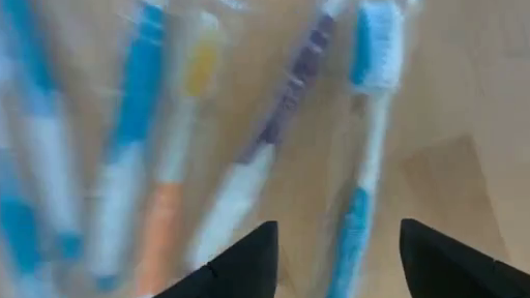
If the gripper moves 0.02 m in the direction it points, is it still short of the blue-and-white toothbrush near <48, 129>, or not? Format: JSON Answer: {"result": true}
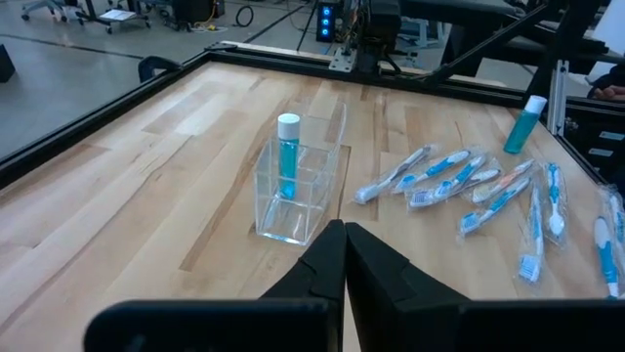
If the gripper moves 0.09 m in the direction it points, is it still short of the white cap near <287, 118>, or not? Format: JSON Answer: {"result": true}
